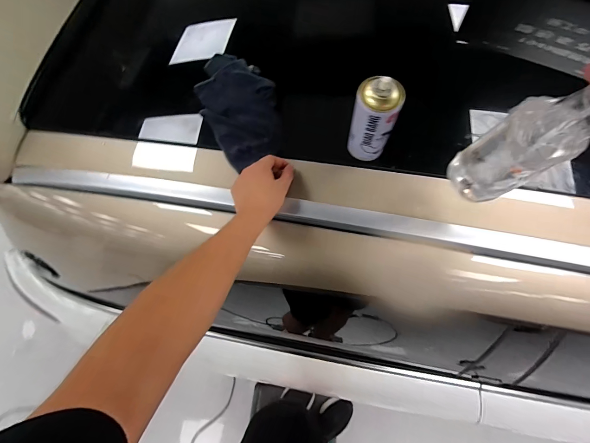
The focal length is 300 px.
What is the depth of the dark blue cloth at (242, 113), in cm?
61.1
